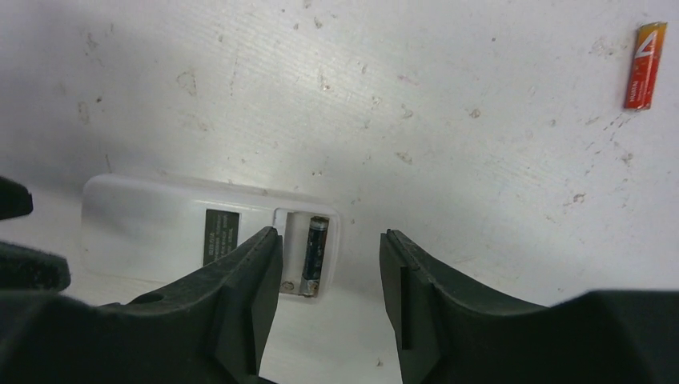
If the orange battery located at (x=652, y=32) were pushed to the right in the image, would it end up nearer the photo's centre?
No
Tapping the orange battery located at (x=652, y=32) on its right edge sends it which way, toward the centre or away from the centre of the image?
Toward the centre
